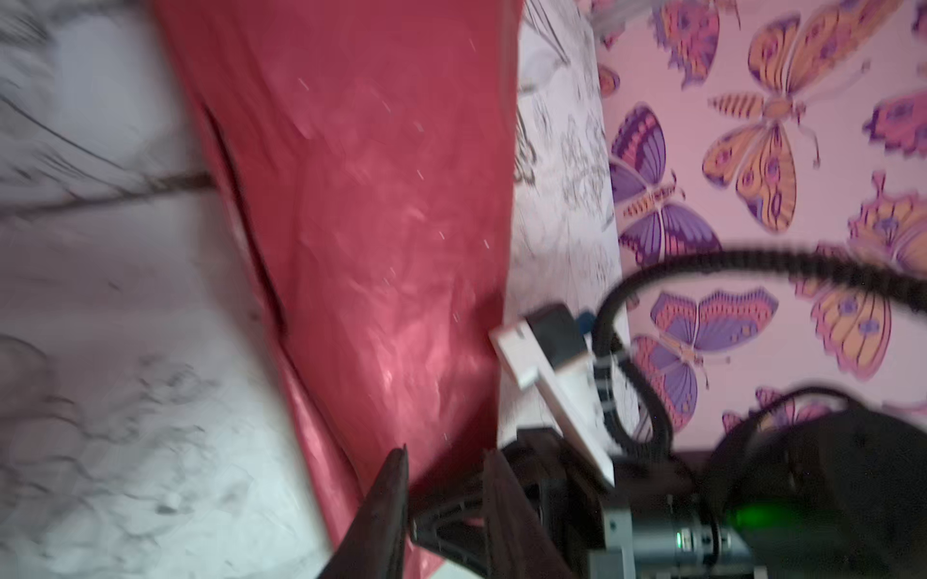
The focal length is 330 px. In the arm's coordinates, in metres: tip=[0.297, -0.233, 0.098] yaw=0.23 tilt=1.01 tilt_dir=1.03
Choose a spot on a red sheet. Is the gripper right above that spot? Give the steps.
Red sheet: pixel (352, 101)
Spot straight below the gripper: (303, 427)
Error right in the picture ≈ -0.007 m (measured parallel to the ground, though from here the point appears right of the landing spot)
Error up in the picture ≈ 0.134 m
Picture right, in the arm's axes = (cos(yaw), sin(yaw)) = (cos(0.23), sin(0.23)) = (0.974, 0.228)
Picture up, in the arm's axes = (-sin(yaw), cos(yaw)) = (-0.228, 0.974)
Move = error right · picture right + error up · picture up = -0.007 · (0.974, 0.228) + 0.134 · (-0.228, 0.974) = (-0.037, 0.129) m
Target = tip + move = (0.297, -0.233) + (-0.037, 0.129) = (0.260, -0.104) m
Distance to move = √((-0.037)² + 0.129²) = 0.134 m
Lined up (within 0.02 m)? 0.134 ≥ 0.02, so no
